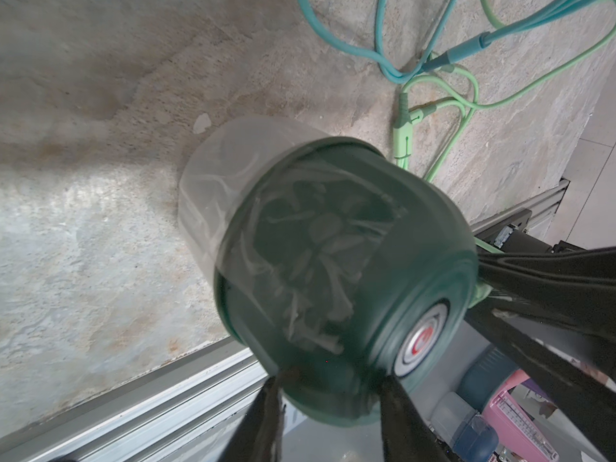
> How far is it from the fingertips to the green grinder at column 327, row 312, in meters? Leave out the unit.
0.029
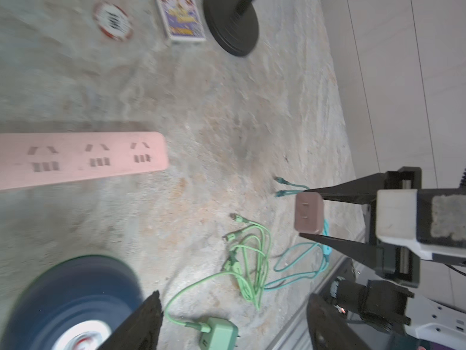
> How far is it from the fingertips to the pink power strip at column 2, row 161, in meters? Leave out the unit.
0.216
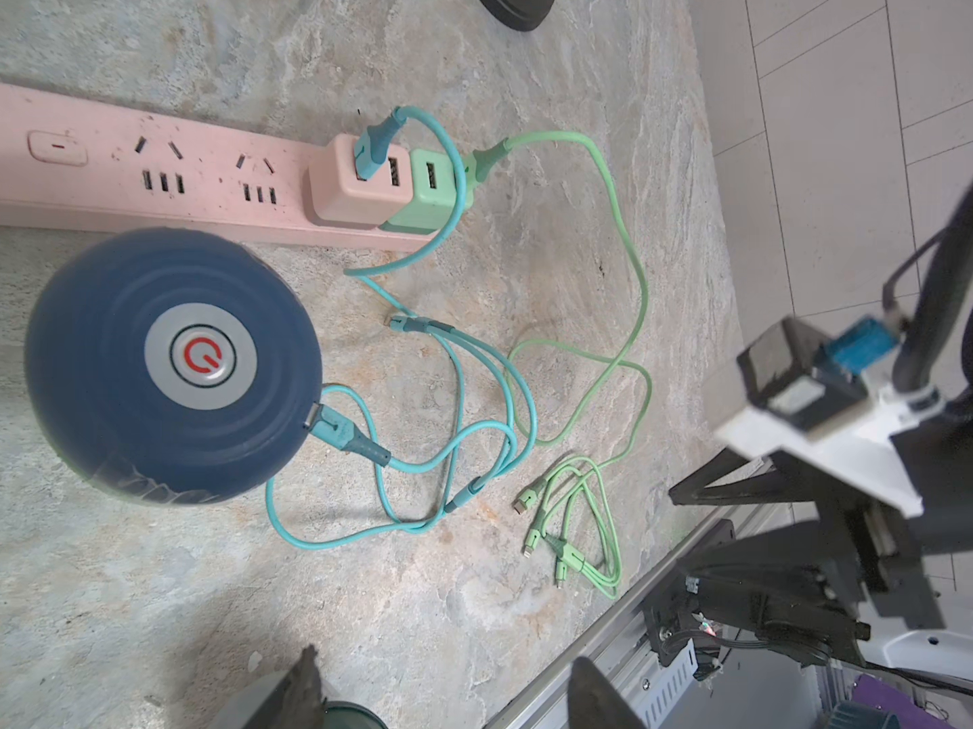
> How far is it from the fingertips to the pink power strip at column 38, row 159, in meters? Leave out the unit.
0.229
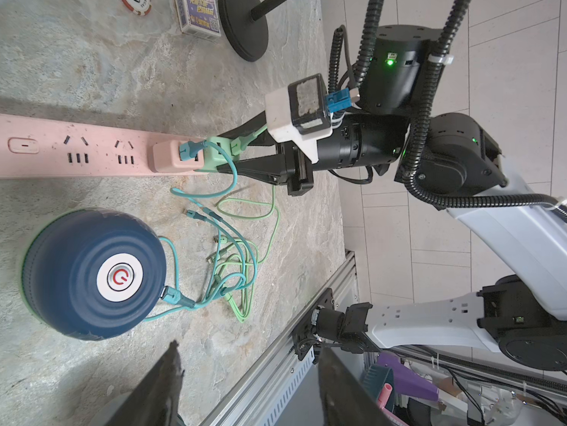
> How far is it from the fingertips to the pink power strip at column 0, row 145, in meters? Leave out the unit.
0.226
